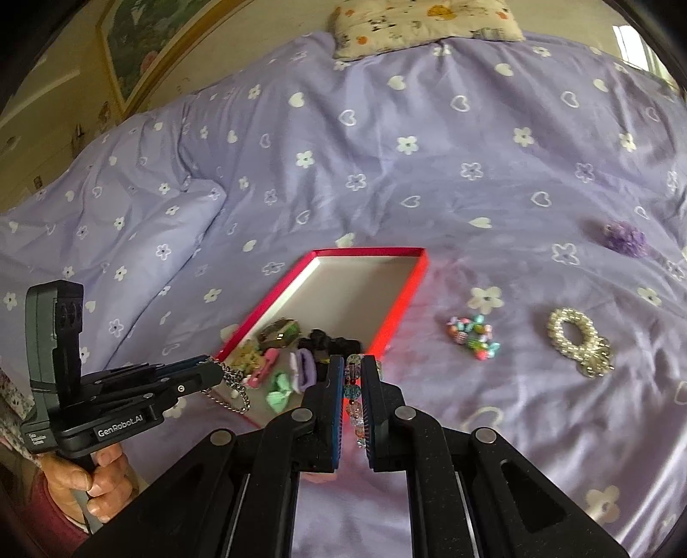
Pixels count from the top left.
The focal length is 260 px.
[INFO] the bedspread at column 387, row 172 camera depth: 51.0cm
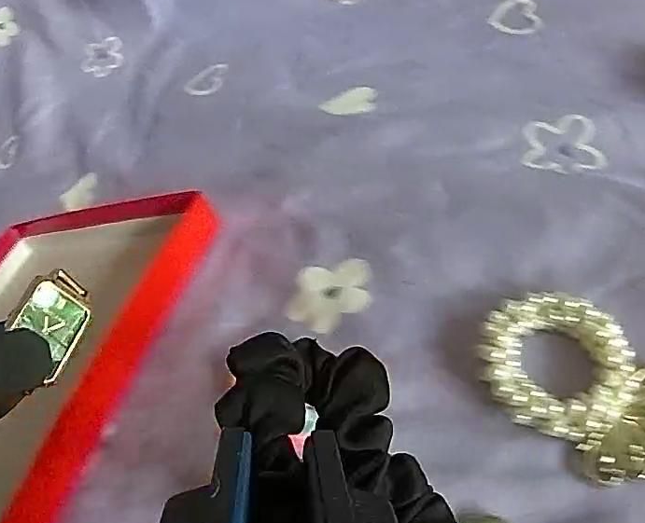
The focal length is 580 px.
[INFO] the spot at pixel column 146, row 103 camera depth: 47.0cm
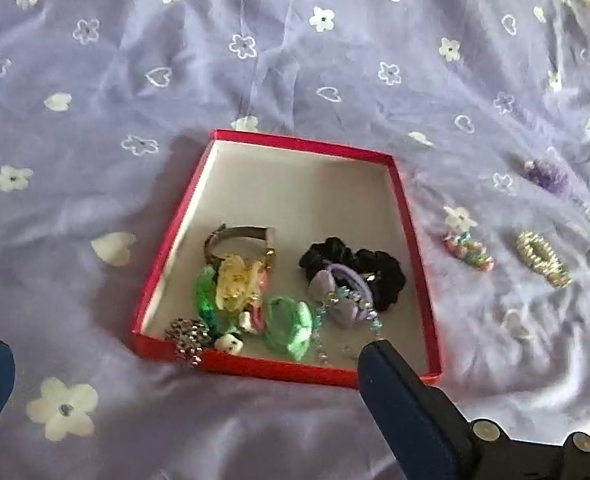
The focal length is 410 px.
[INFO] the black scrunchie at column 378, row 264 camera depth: 34.3cm
